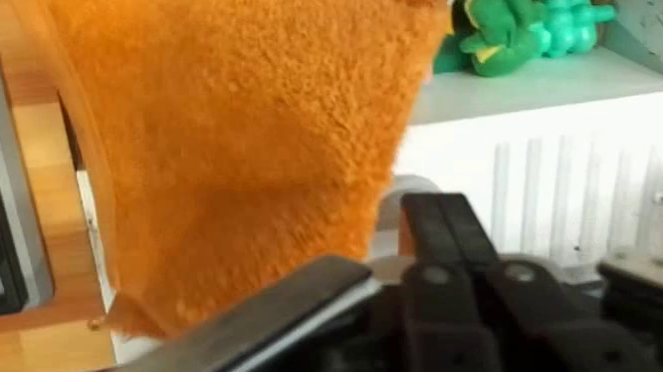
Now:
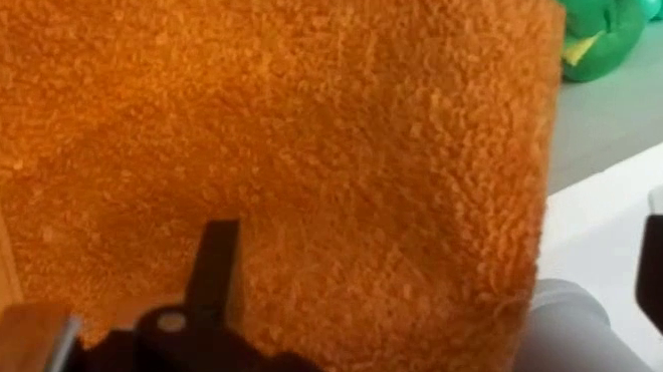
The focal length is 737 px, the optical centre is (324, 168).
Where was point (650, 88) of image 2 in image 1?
[521, 87]
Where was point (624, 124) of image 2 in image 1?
[496, 101]
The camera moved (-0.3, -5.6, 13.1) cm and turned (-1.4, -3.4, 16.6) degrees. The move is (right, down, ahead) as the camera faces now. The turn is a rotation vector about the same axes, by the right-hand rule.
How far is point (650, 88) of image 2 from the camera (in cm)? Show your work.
Same point in image 1: (521, 87)
Lens distortion: small
Without the rotation = (521, 87) rotated by (1.4, 3.4, -16.6) degrees = (534, 7)
Parallax in x = 534 − 650 = -116 px
Pixels from centre = 534 − 324 = 210 px
Depth = (focal length × move right − pixels from centre × move ahead) ÷ parallax = (737 × (-0.3) − 210 × 13.1) ÷ (-116) = (-221.1 − 2751) ÷ (-116) = -2972.1 ÷ (-116) = 25.6 cm
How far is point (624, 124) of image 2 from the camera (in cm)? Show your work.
Same point in image 1: (496, 101)
Lens distortion: small
Without the rotation = (496, 101) rotated by (1.4, 3.4, -16.6) degrees = (513, 28)
Parallax in x = 513 − 624 = -111 px
Pixels from centre = 513 − 324 = 189 px
Depth = (focal length × move right − pixels from centre × move ahead) ÷ parallax = (737 × (-0.3) − 189 × 13.1) ÷ (-111) = (-221.1 − 2475.9) ÷ (-111) = -2697 ÷ (-111) = 24.3 cm
